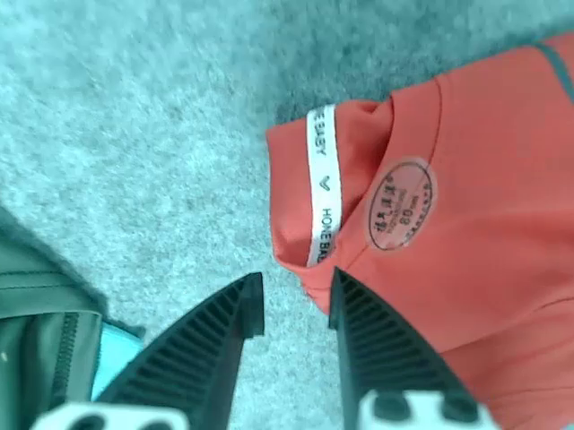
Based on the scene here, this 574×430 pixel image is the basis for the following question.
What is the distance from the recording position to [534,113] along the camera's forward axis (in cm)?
14.9

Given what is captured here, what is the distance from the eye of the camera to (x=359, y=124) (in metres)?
0.151

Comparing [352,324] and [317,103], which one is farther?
[317,103]

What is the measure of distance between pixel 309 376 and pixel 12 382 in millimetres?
133

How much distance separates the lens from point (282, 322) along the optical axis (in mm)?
195

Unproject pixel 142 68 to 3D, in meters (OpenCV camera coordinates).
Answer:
(-0.055, -0.057, 0.156)

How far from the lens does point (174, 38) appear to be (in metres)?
0.153

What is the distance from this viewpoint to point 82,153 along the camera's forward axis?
0.166 meters

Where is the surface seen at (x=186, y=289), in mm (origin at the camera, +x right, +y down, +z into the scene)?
(-46, 34, 188)

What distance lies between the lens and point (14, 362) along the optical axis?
17.0 cm

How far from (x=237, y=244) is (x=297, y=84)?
0.238 feet

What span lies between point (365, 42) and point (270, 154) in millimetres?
56

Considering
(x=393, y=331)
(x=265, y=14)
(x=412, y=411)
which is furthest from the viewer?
(x=265, y=14)

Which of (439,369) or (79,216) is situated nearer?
(439,369)

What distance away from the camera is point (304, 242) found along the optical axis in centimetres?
15.8

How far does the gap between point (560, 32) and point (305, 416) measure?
209 millimetres

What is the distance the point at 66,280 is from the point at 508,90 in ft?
0.646

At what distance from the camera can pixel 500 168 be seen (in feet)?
0.514

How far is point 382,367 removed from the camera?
8.8 centimetres

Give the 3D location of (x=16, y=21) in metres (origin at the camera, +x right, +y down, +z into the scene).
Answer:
(-0.100, -0.072, 0.150)

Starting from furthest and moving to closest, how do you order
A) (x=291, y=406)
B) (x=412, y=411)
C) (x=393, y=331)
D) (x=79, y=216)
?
1. (x=291, y=406)
2. (x=79, y=216)
3. (x=393, y=331)
4. (x=412, y=411)

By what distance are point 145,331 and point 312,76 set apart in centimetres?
14.0

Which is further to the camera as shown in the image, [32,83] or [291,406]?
[291,406]
